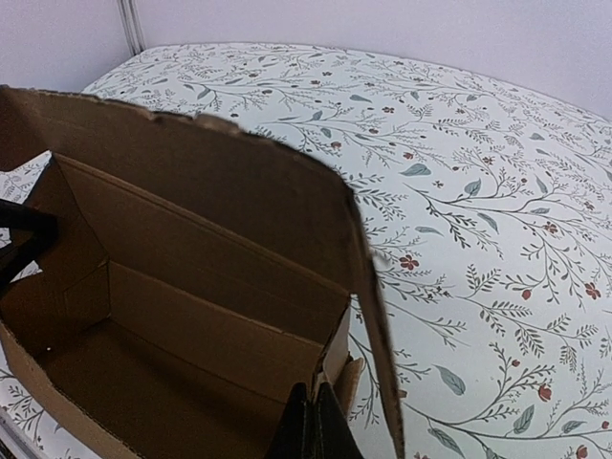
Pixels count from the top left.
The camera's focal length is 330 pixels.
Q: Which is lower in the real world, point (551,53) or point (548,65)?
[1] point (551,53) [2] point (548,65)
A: 2
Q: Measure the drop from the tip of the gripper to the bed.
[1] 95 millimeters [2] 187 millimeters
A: 1
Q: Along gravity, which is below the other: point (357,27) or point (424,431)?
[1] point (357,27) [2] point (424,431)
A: 2
